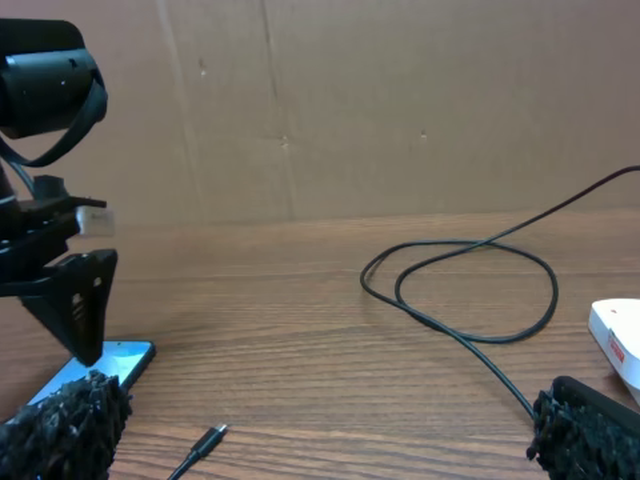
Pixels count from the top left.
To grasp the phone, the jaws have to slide left.
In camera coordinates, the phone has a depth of 39 cm.
